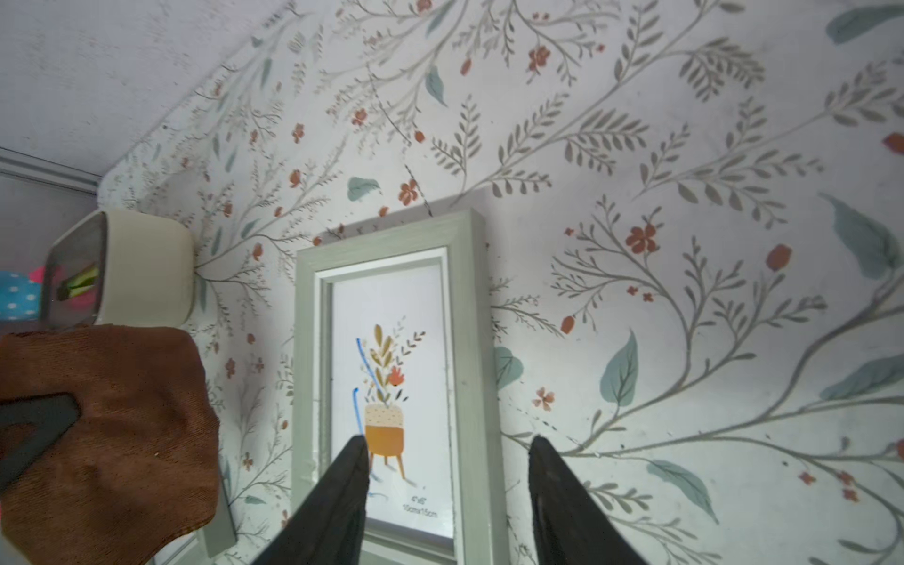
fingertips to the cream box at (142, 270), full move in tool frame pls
Measured from the fingertips in the gripper's frame, the cream box at (142, 270) lies 297 mm to the left, 42 mm down and 209 mm forward.
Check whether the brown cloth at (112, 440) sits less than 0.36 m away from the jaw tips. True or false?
true
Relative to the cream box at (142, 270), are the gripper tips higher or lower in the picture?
The gripper tips are lower in the picture.
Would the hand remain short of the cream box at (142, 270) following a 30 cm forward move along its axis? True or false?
false
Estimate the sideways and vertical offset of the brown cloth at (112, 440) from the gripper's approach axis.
Shift 192 mm to the left and 70 mm down.
